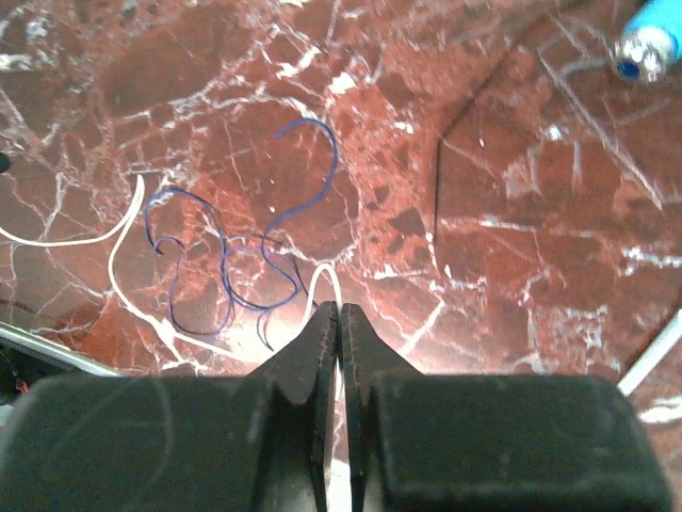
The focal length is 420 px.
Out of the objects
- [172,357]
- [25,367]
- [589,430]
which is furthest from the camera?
[25,367]

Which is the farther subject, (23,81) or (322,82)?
(23,81)

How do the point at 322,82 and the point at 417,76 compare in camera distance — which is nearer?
the point at 417,76

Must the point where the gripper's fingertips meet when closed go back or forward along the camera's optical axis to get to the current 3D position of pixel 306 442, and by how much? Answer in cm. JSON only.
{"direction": "back", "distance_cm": 9.7}

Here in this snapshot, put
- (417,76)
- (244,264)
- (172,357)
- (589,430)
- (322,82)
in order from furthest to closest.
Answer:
1. (172,357)
2. (244,264)
3. (322,82)
4. (417,76)
5. (589,430)

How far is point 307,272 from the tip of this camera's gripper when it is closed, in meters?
0.223

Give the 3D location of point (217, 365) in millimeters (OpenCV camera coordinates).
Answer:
(-122, 103, 404)

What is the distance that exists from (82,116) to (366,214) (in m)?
0.314

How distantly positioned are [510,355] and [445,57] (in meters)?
0.239

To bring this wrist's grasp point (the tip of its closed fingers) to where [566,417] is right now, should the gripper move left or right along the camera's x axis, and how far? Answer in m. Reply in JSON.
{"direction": "right", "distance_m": 0.022}

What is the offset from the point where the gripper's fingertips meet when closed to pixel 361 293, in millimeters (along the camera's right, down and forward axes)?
(21, 12, 209)

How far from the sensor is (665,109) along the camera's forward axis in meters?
0.287

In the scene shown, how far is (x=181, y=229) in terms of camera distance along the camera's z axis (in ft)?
1.319

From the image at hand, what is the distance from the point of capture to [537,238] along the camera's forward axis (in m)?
0.317

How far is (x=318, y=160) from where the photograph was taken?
358 mm

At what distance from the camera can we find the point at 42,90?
43.4 cm

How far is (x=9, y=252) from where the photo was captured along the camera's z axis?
1.533 feet

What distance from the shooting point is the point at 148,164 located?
1.332 ft

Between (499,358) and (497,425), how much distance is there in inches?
12.91

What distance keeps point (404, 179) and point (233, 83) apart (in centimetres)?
17.8

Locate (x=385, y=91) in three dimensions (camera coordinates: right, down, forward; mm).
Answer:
(34, -136, 338)

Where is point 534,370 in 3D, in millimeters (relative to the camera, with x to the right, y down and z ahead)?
(149, 87, 325)

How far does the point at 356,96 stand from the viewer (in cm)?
34.5

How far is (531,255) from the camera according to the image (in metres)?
0.319

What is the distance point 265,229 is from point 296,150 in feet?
0.246

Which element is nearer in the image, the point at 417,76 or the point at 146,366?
the point at 417,76
